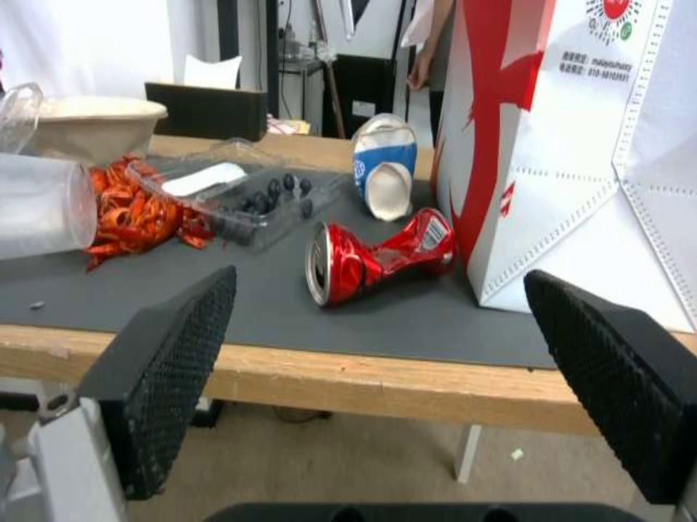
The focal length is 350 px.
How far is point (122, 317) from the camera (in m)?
0.28
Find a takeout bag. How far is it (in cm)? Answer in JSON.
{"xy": [574, 146], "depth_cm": 26.1}
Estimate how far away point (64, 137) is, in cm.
47.1
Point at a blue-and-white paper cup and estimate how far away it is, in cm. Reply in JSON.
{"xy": [385, 174], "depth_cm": 45.3}
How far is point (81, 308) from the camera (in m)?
0.28
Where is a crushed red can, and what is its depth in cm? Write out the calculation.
Position in the image: (378, 254)
Edge pixels: (305, 271), (448, 224)
Size in the image = √((448 - 305)² + (271 - 224)²) = 151 px
True size ≈ 14.0 cm
Depth = focal length · true size / size in the image = 350 · 14.0 / 151 = 32.5 cm
